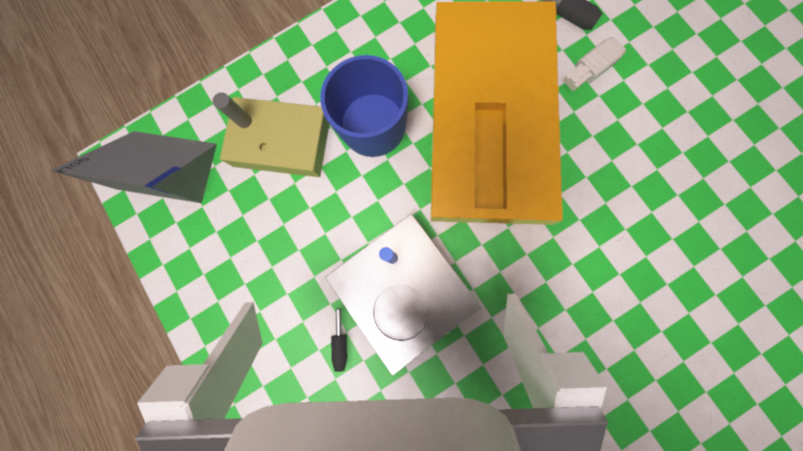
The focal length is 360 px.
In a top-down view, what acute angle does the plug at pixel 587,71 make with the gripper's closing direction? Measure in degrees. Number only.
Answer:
37
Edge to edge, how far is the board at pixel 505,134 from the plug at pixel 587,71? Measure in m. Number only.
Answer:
0.01
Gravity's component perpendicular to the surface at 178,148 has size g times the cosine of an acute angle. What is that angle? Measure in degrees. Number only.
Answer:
46
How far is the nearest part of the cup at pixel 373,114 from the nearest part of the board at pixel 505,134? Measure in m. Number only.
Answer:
0.02
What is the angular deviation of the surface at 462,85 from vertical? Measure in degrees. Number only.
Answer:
90
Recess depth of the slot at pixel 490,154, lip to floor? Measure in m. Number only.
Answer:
0.01
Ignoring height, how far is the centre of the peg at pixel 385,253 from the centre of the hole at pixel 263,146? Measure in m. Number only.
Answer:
0.12
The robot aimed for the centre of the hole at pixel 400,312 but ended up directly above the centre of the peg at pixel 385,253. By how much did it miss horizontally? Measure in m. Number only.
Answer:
0.04
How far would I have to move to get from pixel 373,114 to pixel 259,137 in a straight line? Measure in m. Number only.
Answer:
0.08
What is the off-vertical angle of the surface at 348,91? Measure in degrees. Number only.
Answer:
5
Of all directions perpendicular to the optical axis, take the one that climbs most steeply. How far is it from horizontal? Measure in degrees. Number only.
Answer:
9
